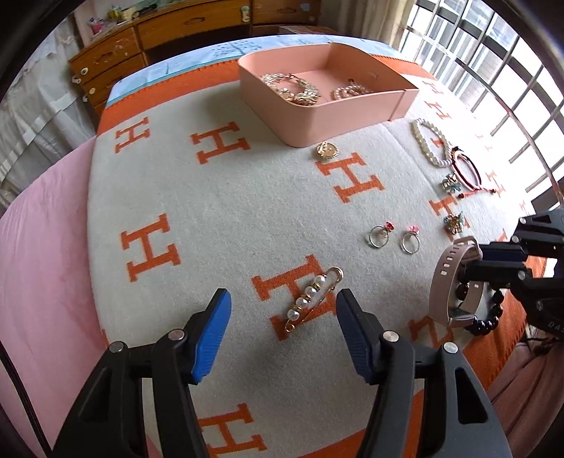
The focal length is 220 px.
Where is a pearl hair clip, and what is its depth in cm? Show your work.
Pixel: (324, 283)
Opposite edges: (284, 326), (338, 267)
Size in pixels = sqrt((338 - 284)**2 + (326 - 267)**2) = 80 px
Real size ~ 5.2 cm
Depth = focal length * real size / size in pixels = 220 * 5.2 / 80 = 14.3 cm
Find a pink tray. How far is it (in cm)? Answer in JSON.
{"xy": [328, 66], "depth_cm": 22.9}
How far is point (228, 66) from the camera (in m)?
0.230
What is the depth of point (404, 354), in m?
0.061
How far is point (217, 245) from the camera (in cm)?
14.4
